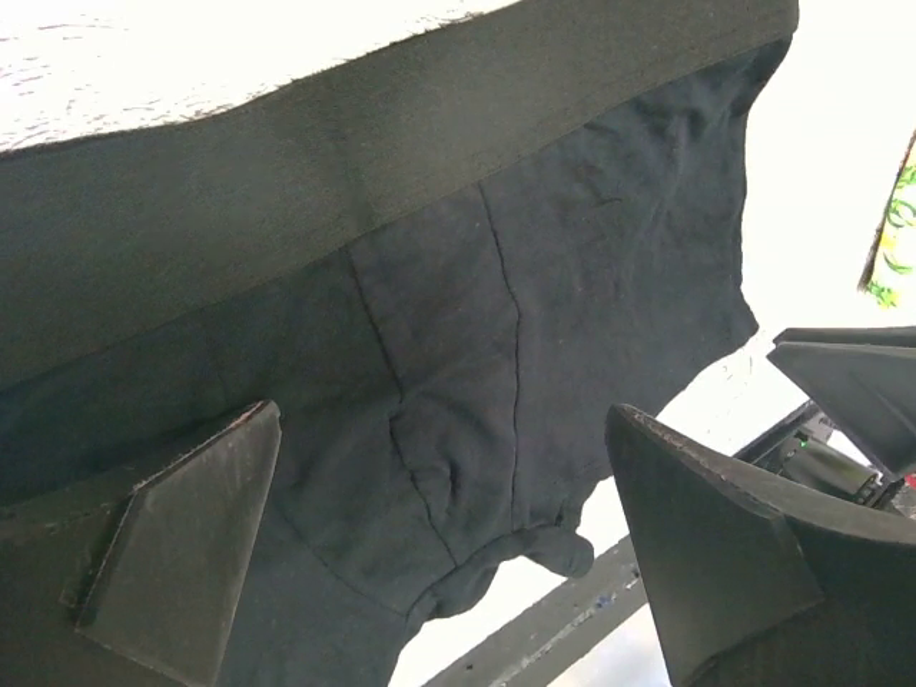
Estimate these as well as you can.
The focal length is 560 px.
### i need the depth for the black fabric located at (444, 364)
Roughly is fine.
Roughly 187 mm from the viewpoint.

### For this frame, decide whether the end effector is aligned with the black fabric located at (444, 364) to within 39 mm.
Yes.

